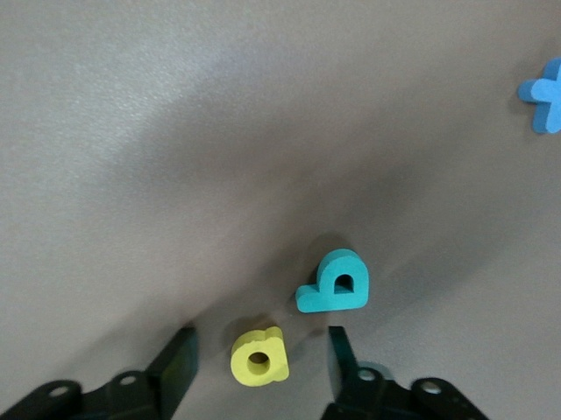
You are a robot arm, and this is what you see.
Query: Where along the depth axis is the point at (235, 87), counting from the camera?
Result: ~126 mm
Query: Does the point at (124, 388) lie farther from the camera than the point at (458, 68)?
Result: no
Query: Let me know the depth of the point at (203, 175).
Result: ~133 mm
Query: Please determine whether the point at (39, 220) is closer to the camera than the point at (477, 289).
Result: yes
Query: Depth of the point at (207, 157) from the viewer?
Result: ~131 mm
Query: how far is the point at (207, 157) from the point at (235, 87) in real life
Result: ~28 mm
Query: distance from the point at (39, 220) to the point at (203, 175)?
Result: ~65 mm
